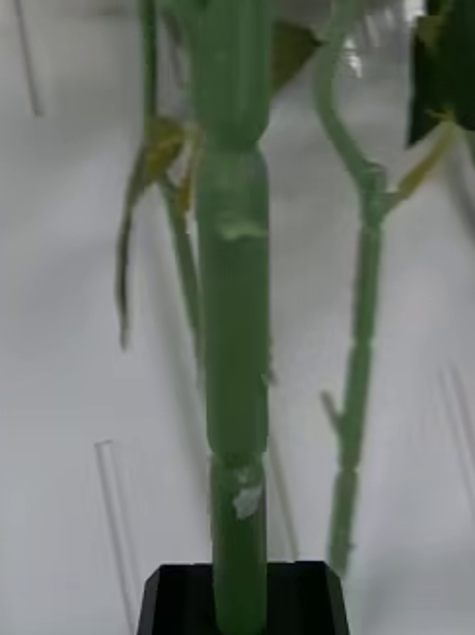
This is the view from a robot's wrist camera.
- Give the depth of the point at x=71, y=26 relative to the camera. A rough figure will do.
- The point at x=71, y=26 sits about 9 inches away.
- depth of the point at x=12, y=493
A rough figure will do.
- 9 inches.
- What's the depth to the point at x=365, y=606? A rough figure will do.
- 9 inches from the camera.
- Looking at this photo, what's the depth of the point at x=425, y=427? A rough figure will do.
- Roughly 9 inches from the viewpoint.
- Please compute the straight-line distance between the point at x=94, y=528 and the point at x=12, y=493. A rough figure will do.
- They're about 1 inch apart.
- Give me the depth of the point at x=207, y=560. A rough figure will do.
- Looks like 9 inches.
- Is the point at x=94, y=528 less than 20 inches out from the lens? Return a boolean.
- True
